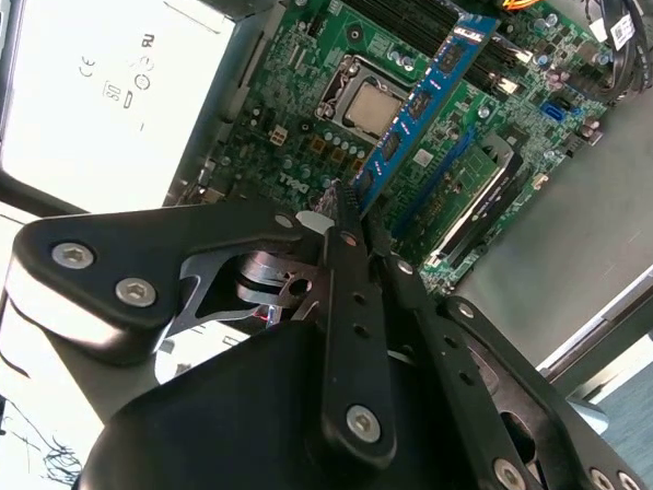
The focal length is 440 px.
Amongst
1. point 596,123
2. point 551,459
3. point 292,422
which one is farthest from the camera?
point 596,123

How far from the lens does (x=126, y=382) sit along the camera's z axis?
7.2 cm

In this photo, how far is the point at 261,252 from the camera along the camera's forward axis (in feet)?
0.377

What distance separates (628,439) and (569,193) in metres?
2.168

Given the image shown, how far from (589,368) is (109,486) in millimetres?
273

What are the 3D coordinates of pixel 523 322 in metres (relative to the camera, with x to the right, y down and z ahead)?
(0.146, 0.057, 0.323)

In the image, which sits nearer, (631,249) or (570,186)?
(631,249)

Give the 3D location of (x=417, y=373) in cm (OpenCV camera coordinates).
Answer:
(1.9, 2.8, 9.3)

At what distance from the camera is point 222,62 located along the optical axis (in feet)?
0.608

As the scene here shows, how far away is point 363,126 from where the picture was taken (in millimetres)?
329

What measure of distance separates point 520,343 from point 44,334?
1.028 ft

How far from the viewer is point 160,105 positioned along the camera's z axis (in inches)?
7.40

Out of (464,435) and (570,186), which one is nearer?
(464,435)

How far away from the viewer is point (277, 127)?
0.331 m

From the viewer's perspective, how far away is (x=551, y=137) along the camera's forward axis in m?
0.339

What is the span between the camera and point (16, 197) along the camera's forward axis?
0.206 m

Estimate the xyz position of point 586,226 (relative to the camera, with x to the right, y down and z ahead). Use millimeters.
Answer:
(183, -13, 305)

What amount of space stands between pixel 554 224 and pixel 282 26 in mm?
249

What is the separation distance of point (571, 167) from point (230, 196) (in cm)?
26.9

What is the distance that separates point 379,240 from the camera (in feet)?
0.477

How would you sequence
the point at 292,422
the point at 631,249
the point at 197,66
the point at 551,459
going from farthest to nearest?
the point at 631,249, the point at 197,66, the point at 551,459, the point at 292,422

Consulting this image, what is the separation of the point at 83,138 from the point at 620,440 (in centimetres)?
242.9

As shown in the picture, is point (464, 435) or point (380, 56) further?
point (380, 56)
